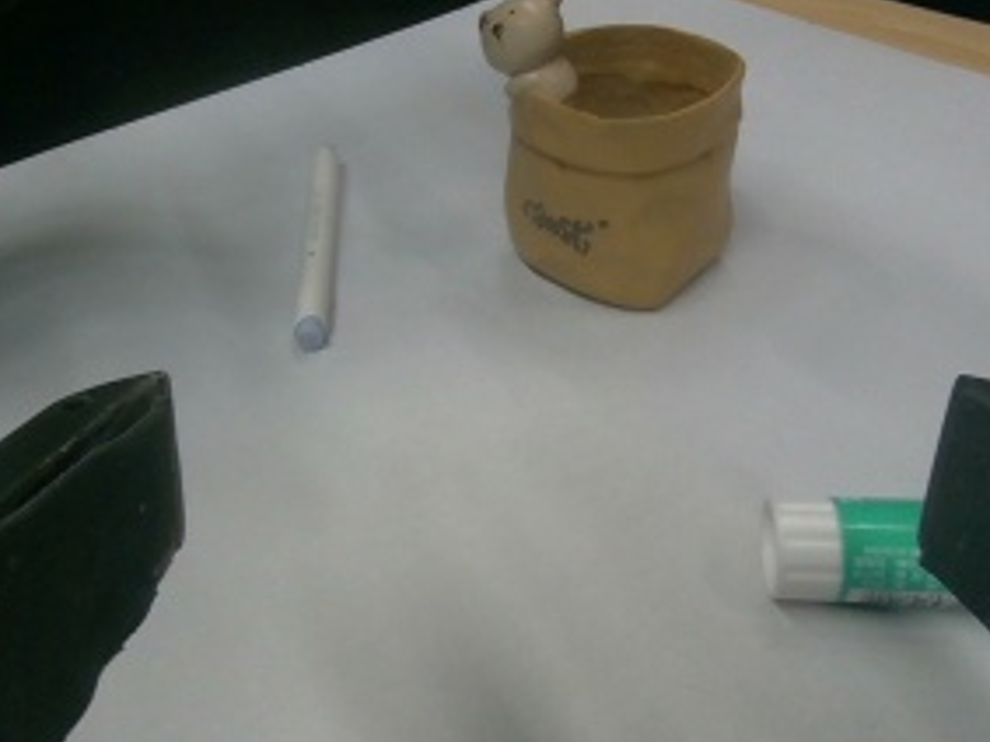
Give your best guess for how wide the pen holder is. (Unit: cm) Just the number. 7.6
